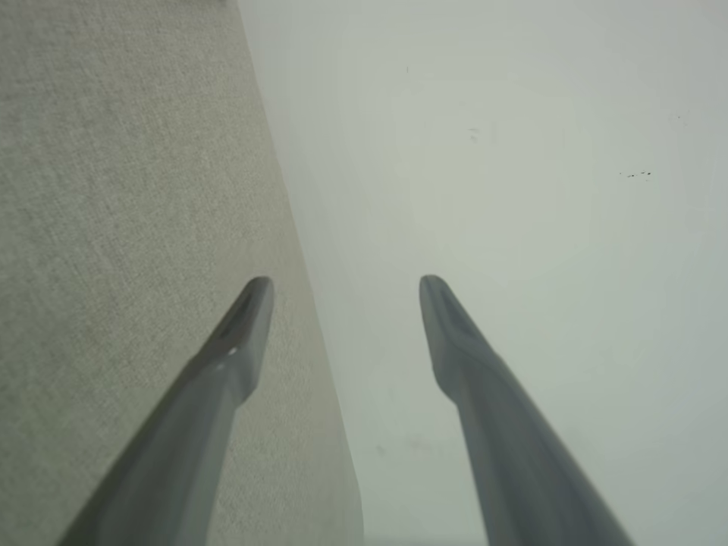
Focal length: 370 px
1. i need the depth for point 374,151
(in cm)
58.7 cm
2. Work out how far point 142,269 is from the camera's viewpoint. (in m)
0.172 m
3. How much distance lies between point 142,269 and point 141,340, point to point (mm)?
33 mm
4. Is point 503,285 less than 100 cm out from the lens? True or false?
true
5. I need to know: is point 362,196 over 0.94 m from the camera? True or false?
false
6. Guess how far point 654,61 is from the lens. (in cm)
49.7 cm
